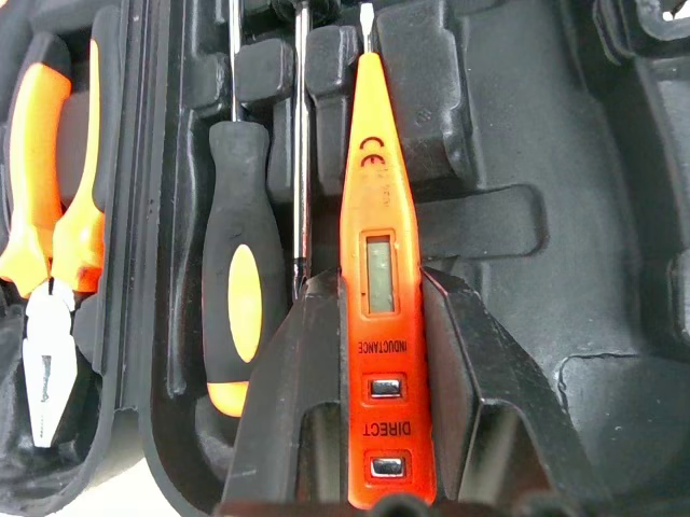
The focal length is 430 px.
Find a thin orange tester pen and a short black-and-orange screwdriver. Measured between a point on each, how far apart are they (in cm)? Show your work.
Thin orange tester pen: at (373, 214), depth ≈ 9.5 cm
Short black-and-orange screwdriver: at (234, 312), depth ≈ 11.0 cm
Gap across the image ≈ 4.2 cm
Depth gap = 11.0 - 9.5 = 1.5 cm
Total distance = sqrt(gap across the image^2 + depth gap^2) = sqrt(4.2^2 + 1.5^2) = 4.5 cm
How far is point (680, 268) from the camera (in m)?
0.082
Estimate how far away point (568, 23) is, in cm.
10.9
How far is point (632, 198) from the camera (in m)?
0.099
